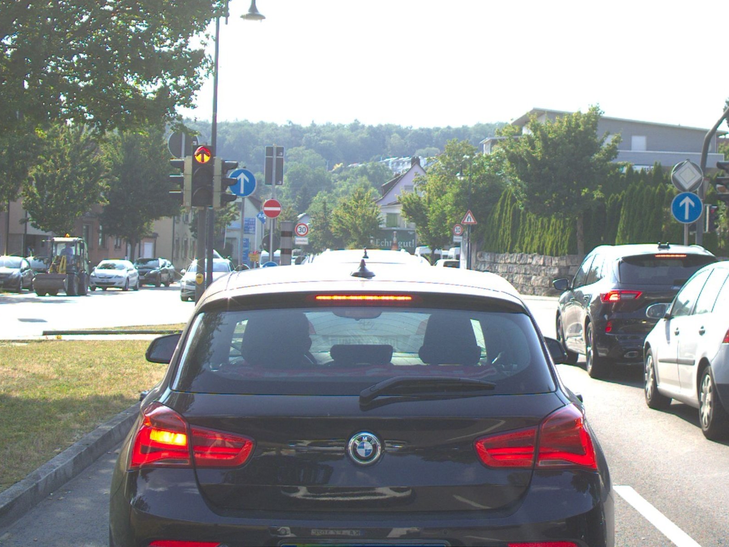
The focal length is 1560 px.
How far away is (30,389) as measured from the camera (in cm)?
1551

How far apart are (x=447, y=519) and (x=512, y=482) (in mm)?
234

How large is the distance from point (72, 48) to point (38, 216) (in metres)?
64.3

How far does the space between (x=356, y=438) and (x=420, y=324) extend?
0.54m

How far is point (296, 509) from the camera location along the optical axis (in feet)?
16.0

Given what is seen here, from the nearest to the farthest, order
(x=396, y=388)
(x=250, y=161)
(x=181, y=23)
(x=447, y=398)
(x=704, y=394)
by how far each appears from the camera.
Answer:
1. (x=447, y=398)
2. (x=396, y=388)
3. (x=704, y=394)
4. (x=181, y=23)
5. (x=250, y=161)

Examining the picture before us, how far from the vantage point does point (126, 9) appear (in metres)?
16.8

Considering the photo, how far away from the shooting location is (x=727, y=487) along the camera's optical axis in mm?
10200

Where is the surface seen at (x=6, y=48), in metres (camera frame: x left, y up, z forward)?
(3.55, 2.22, 15.50)

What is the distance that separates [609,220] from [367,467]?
199 feet

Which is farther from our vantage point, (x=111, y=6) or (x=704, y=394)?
(x=111, y=6)

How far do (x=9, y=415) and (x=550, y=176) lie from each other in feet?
164

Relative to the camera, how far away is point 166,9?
53.6ft

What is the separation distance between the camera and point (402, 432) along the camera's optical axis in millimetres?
4864

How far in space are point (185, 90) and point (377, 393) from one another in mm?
12967

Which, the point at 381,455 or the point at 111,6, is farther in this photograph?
the point at 111,6

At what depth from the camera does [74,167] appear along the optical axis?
76602mm

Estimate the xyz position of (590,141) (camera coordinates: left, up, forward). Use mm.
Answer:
(-8986, 5196, 62100)

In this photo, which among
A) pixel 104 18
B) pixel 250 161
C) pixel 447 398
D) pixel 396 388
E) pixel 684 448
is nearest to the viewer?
pixel 447 398

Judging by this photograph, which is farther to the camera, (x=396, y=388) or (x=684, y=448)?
(x=684, y=448)

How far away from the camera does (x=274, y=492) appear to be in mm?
4859

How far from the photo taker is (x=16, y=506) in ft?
27.9

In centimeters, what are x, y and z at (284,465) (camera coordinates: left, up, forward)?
(25, -59, 484)
